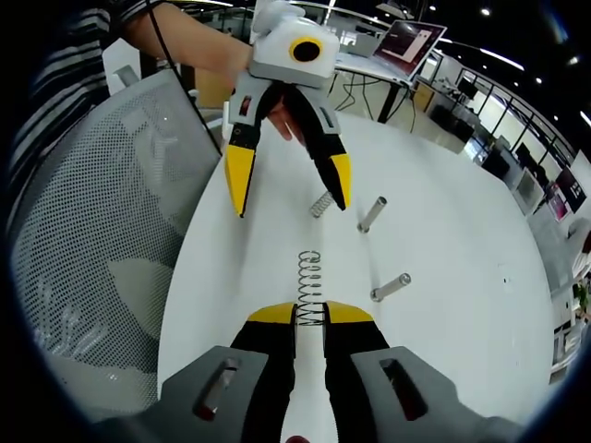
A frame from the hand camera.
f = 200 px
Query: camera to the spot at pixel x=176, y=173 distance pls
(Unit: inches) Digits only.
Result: 8.4
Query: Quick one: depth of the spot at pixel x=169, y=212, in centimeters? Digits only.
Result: 20.5
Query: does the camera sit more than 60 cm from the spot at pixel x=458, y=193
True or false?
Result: false
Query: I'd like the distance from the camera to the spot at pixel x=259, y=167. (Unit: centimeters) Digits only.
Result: 28.9
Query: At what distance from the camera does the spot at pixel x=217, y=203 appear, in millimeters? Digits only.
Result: 236
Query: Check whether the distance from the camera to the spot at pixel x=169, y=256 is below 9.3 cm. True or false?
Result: false
